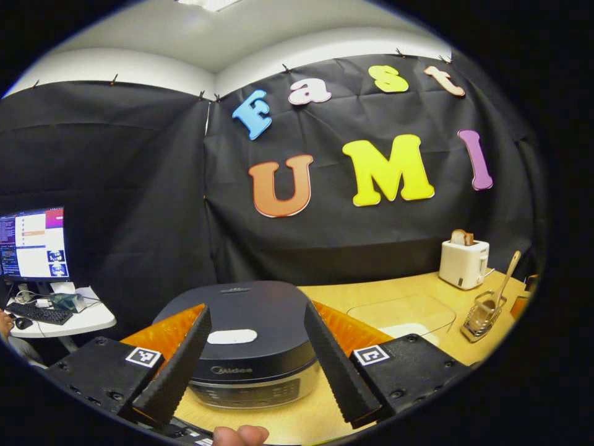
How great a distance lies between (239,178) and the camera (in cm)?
89.2

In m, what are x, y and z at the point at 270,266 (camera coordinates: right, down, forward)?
(-0.117, 0.219, 0.854)

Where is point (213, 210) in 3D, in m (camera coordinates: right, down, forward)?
(-0.409, -0.072, 0.898)

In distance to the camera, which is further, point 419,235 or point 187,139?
point 187,139

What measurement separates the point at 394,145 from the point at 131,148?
3.612 ft

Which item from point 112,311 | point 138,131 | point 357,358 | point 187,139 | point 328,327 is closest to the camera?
point 357,358

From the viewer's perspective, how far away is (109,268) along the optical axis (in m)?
0.49

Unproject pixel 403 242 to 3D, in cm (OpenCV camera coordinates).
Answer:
(41.4, 8.1, 67.5)

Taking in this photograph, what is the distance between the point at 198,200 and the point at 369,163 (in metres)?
0.80

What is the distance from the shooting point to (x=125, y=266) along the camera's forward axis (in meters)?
0.55

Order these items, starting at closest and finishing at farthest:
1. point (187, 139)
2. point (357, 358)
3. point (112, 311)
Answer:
point (357, 358), point (112, 311), point (187, 139)

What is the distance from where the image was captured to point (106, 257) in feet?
1.59

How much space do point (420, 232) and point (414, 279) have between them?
207 mm

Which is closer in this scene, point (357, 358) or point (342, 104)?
point (357, 358)

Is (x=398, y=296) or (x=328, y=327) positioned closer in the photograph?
(x=328, y=327)

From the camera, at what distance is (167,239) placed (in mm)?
724

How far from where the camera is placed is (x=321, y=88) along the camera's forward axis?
2.408 ft

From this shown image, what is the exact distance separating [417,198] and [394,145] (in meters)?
0.24

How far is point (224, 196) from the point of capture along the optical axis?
88.6cm

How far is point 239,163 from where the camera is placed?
2.955ft

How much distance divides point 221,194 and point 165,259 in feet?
1.46

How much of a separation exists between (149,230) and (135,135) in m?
0.52

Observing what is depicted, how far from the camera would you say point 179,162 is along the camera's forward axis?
0.79 meters
